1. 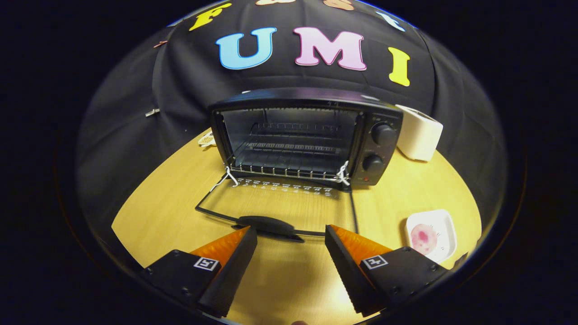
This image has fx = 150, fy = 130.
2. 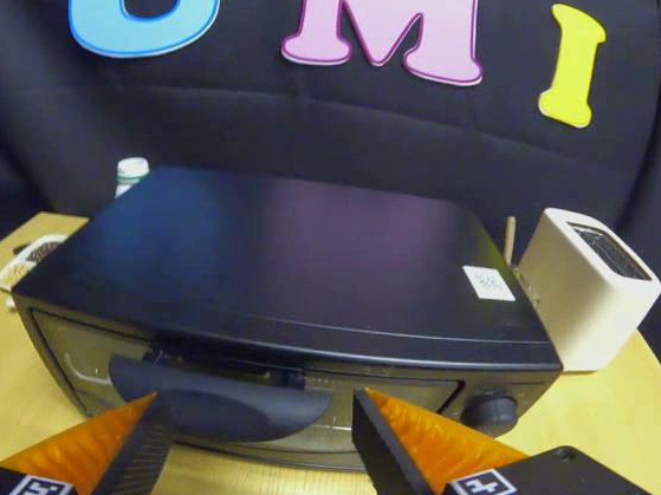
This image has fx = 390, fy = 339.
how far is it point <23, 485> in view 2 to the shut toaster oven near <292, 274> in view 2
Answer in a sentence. The distance of point <23, 485> in view 2 from the shut toaster oven near <292, 274> in view 2 is about 195 millimeters.
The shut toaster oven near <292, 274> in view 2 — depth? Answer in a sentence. In camera coordinates, the shut toaster oven near <292, 274> in view 2 has a depth of 235 millimeters.
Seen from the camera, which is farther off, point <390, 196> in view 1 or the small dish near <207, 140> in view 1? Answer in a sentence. Checking point <390, 196> in view 1 against the small dish near <207, 140> in view 1, the farther from the camera turns out to be the small dish near <207, 140> in view 1.
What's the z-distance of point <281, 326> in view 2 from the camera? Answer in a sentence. Point <281, 326> in view 2 lies at roughly 195 millimeters from the camera.
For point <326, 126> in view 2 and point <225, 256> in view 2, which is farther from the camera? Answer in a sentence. For point <326, 126> in view 2 versus point <225, 256> in view 2, the deeper object is point <326, 126> in view 2.
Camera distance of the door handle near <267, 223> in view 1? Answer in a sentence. The door handle near <267, 223> in view 1 sits 202 millimeters from the camera.
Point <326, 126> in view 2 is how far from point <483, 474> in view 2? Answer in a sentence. Point <326, 126> in view 2 lies at a distance from point <483, 474> in view 2 of about 653 millimeters.
